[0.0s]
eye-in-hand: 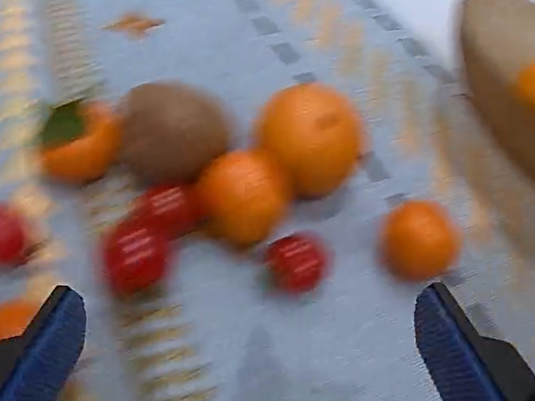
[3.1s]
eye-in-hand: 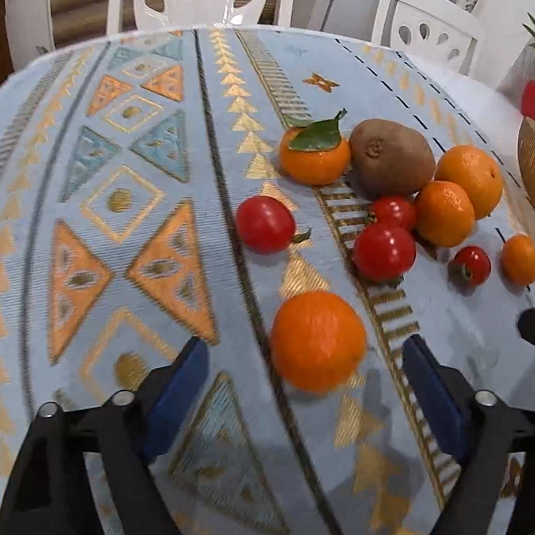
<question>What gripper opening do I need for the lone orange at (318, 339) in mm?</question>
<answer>I'd say 39 mm.</answer>
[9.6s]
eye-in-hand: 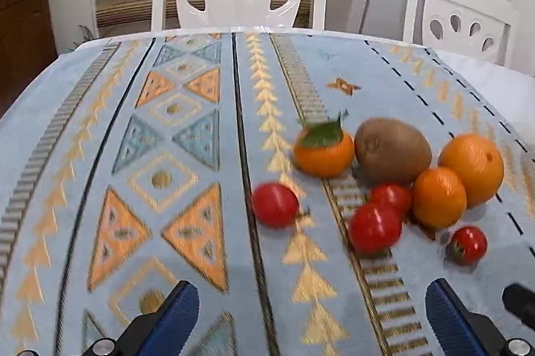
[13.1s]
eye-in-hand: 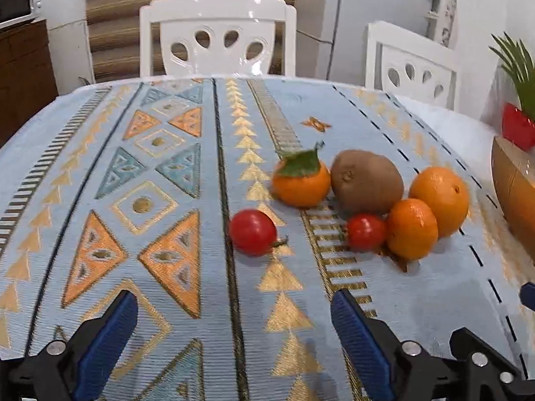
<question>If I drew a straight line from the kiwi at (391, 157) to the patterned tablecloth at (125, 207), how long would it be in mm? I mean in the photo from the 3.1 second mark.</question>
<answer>Close to 164 mm.</answer>
